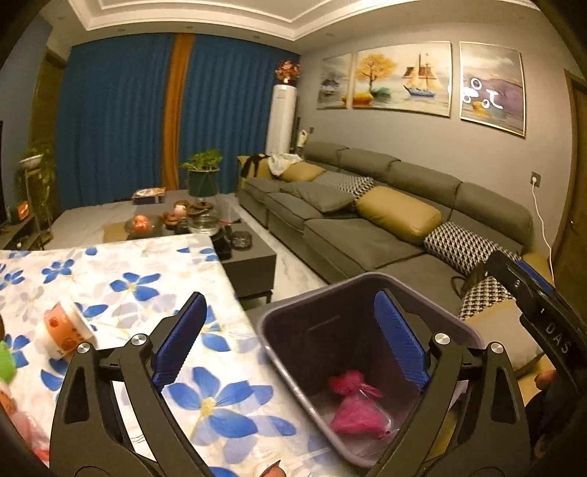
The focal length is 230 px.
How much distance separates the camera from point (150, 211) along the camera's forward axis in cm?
119.2

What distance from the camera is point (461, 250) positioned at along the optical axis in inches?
38.45

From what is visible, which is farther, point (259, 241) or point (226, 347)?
point (259, 241)

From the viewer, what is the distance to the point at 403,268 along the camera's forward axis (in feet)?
3.268

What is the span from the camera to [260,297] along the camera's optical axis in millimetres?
1054

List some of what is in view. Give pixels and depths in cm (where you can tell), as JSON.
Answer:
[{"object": "dark coffee table", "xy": [249, 257], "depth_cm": 92.4}, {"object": "pink crumpled bag", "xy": [354, 407]}, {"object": "orange-and-white paper cup", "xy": [68, 334]}]

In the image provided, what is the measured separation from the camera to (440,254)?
110.1 cm

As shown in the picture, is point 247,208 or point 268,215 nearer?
point 268,215

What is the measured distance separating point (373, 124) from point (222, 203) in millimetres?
1678

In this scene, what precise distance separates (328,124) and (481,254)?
7.683 ft

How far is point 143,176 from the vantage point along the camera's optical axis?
8.198ft

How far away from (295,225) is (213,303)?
4.215 feet

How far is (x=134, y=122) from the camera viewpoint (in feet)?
6.942

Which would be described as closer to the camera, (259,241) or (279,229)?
(259,241)

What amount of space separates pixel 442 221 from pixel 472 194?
1.014 feet

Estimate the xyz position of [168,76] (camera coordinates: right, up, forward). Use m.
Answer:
(-1.619, 2.073, 2.083)

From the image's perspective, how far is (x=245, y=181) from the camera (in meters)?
2.441

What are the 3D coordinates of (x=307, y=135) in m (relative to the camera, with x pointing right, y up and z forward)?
(0.241, 1.390, 2.963)
